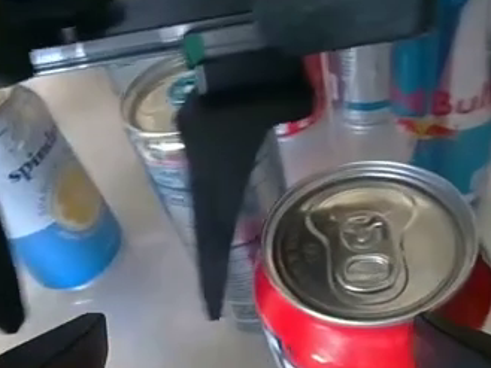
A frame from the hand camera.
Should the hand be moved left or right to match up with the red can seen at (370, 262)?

I'm going with right.

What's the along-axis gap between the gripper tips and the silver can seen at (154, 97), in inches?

Estimated 3.4 inches.

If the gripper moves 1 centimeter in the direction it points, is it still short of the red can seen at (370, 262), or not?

Yes.

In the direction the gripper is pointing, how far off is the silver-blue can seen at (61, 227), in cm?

16.1 centimeters ahead.

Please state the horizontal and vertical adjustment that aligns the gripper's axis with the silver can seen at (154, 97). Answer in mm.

To line the gripper up with the silver can seen at (154, 97) in its own frame, it should move 35 millimeters left and 49 millimeters up.

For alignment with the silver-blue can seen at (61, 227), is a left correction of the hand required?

Yes.

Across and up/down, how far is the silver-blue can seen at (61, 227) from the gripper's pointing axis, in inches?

The gripper should go 4.0 inches left and 0.9 inches down.

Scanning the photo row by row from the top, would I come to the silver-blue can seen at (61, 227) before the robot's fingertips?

Yes.

